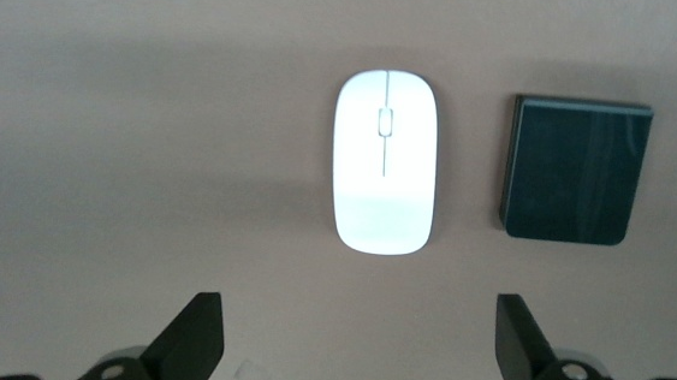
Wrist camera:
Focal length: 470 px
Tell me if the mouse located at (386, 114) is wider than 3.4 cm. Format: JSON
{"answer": true}
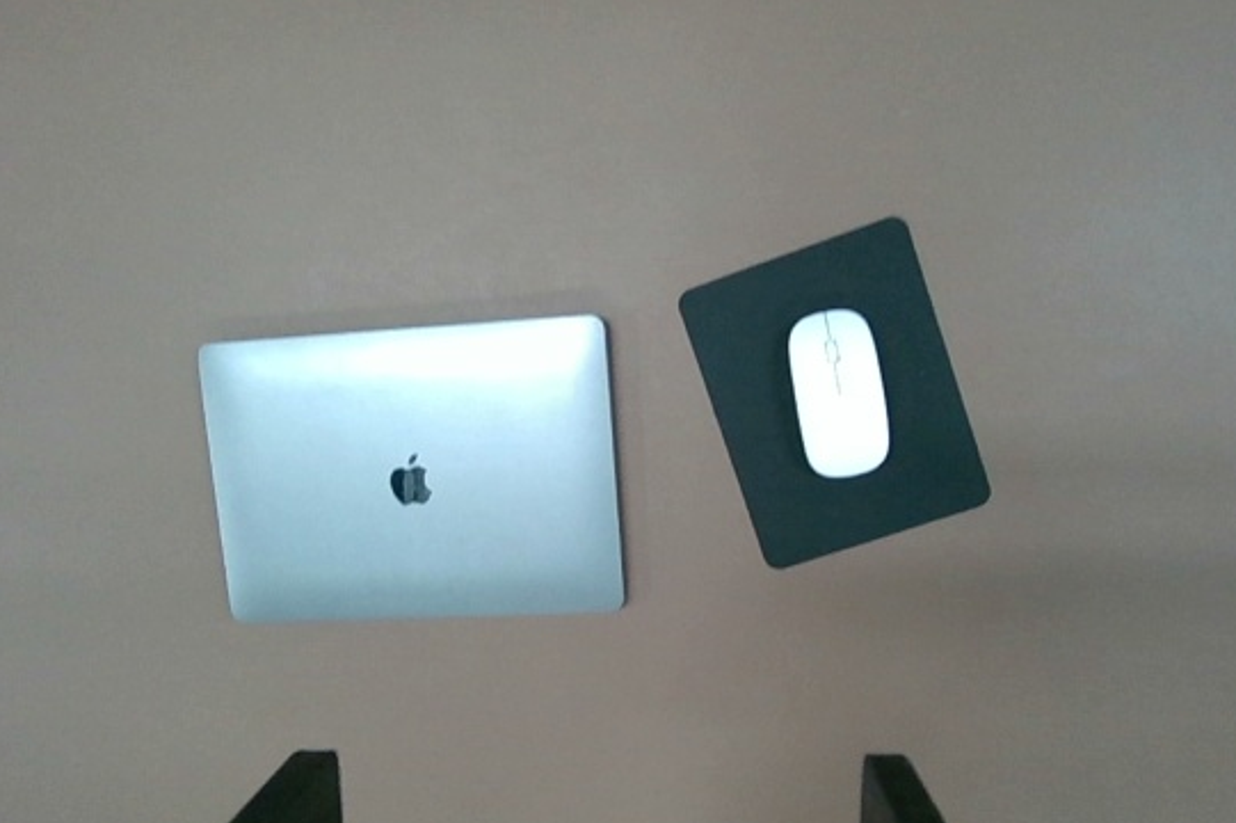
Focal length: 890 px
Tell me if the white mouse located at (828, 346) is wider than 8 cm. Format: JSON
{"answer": false}
